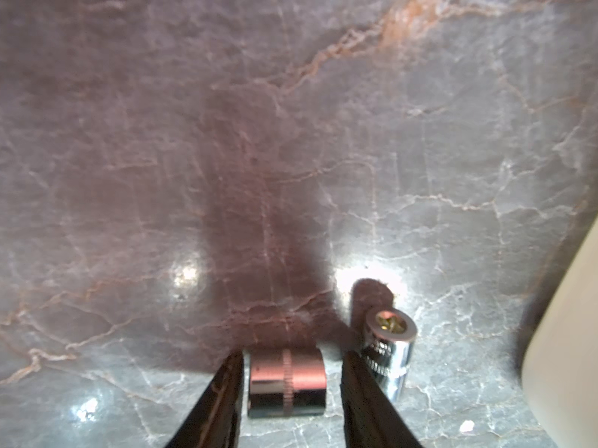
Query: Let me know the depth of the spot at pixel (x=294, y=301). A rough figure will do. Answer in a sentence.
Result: Seen from the camera, the spot at pixel (x=294, y=301) lies at a depth of 4 inches.
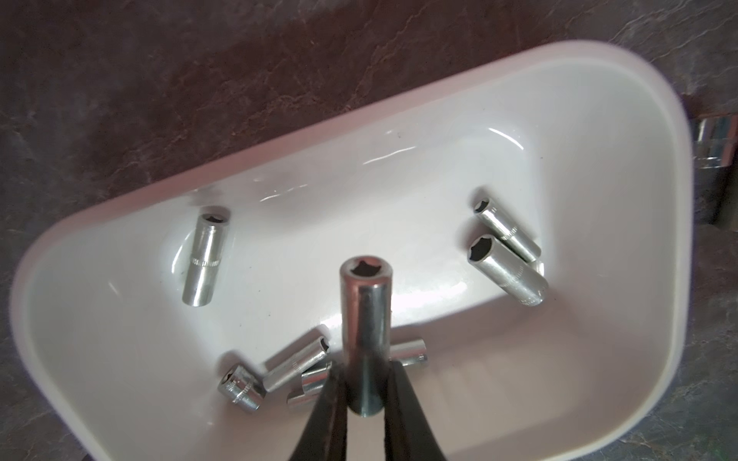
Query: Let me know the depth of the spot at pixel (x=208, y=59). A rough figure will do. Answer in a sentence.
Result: Seen from the camera, the spot at pixel (x=208, y=59) lies at a depth of 5 inches.
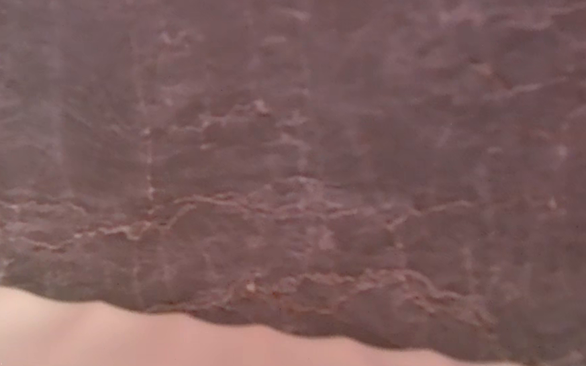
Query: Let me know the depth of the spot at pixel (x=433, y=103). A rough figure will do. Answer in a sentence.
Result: Seen from the camera, the spot at pixel (x=433, y=103) lies at a depth of 4 inches.
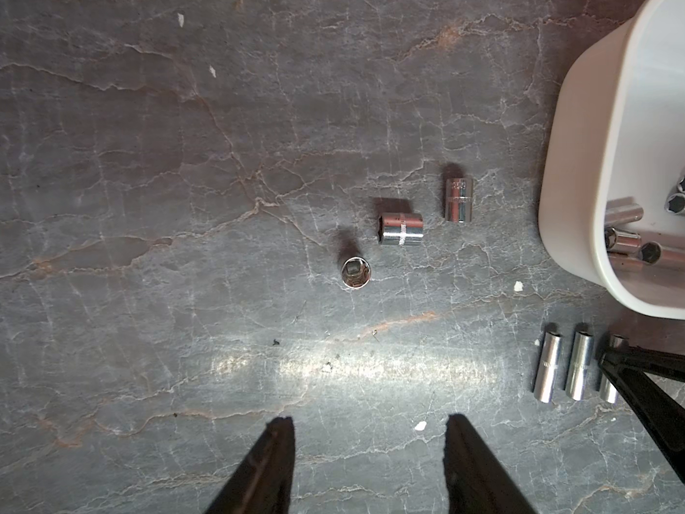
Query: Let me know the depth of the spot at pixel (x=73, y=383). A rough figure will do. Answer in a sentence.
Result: Seen from the camera, the spot at pixel (x=73, y=383) lies at a depth of 8 inches.
